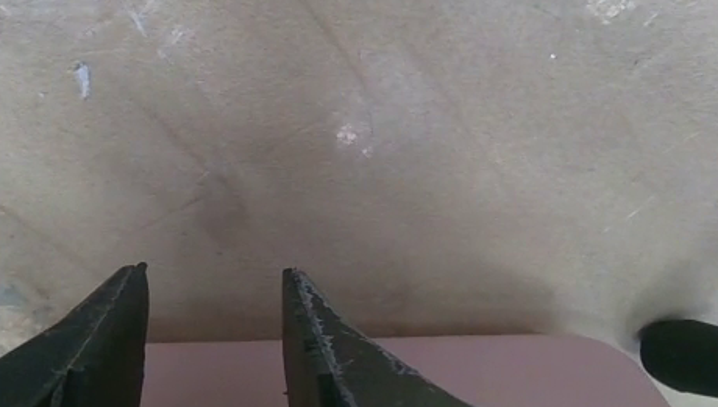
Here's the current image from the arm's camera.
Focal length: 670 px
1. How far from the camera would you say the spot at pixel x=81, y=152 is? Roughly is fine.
approximately 16 centimetres
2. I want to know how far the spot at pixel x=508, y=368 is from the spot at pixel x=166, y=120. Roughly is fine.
approximately 10 centimetres
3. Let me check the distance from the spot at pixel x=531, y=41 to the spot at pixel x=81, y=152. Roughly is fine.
approximately 11 centimetres
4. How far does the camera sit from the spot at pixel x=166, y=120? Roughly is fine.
approximately 16 centimetres
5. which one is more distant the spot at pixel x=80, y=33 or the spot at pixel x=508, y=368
the spot at pixel x=508, y=368
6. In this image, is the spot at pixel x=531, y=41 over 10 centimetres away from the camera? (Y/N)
Y
